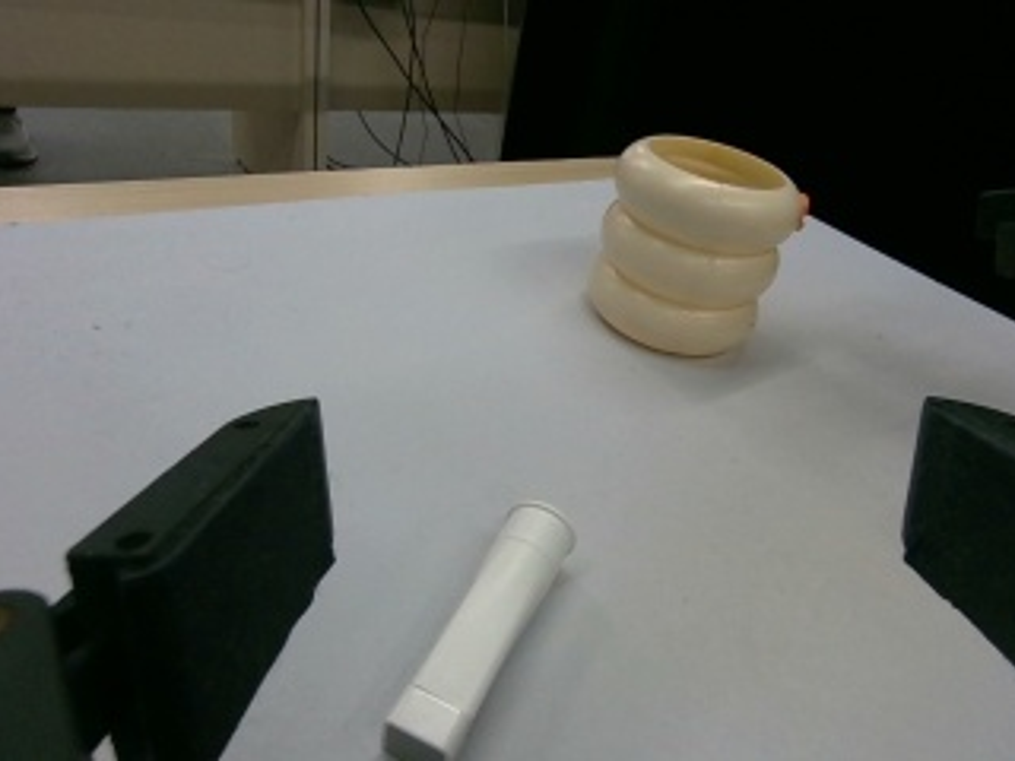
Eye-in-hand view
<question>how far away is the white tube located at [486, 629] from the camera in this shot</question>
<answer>8.1 in.</answer>
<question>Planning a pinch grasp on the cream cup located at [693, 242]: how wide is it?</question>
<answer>3.8 in.</answer>
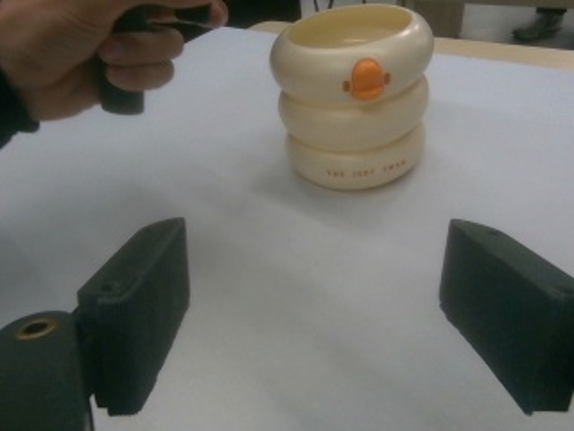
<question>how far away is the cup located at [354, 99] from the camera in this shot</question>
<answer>8.9 in.</answer>
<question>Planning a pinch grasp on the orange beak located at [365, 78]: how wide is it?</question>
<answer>0.8 in.</answer>
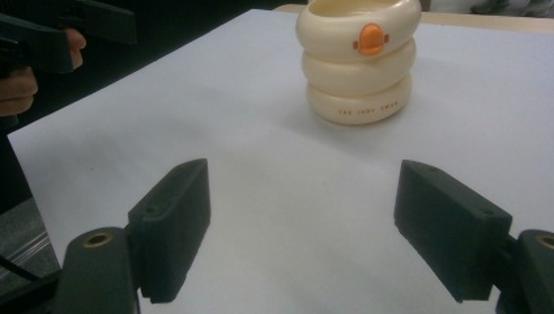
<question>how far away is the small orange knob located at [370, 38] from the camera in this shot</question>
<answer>8.2 in.</answer>
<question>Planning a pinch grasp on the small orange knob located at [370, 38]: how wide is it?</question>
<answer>0.9 in.</answer>
